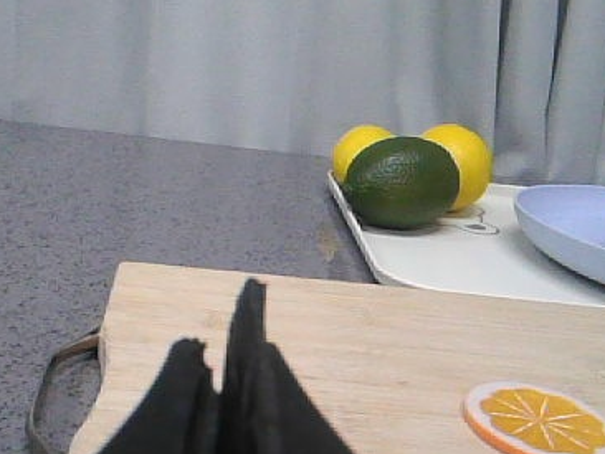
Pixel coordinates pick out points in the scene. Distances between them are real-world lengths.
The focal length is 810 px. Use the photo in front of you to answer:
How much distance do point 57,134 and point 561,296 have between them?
45.2 cm

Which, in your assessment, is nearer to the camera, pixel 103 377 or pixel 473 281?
pixel 103 377

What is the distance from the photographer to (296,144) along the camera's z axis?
0.796 metres

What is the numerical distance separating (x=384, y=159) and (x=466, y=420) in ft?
0.914

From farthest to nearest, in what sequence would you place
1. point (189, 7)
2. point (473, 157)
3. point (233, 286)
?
point (189, 7) → point (473, 157) → point (233, 286)

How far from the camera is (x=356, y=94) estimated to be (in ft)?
2.591

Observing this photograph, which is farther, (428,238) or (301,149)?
(301,149)

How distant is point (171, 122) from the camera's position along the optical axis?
0.767 meters

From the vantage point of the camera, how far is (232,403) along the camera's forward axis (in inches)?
4.60

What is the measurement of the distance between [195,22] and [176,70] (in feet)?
0.156

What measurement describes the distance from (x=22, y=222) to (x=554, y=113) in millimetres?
542

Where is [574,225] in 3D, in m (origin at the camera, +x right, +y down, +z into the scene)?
(0.208, -0.002, 0.648)

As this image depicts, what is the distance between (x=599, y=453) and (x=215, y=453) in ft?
0.766

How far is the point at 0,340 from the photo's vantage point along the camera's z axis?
345mm

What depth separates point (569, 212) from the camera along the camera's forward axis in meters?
0.656

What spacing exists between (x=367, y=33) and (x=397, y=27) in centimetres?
2.9

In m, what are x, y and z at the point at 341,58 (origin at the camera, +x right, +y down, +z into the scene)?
(0.037, -0.160, 0.774)

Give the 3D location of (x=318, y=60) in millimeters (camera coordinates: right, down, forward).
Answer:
(15, -159, 771)

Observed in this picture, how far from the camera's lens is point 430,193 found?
1.843 ft

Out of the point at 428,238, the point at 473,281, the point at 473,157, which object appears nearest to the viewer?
the point at 473,281

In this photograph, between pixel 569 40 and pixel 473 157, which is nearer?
pixel 473 157

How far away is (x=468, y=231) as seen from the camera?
612 mm

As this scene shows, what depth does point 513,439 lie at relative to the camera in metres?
0.300
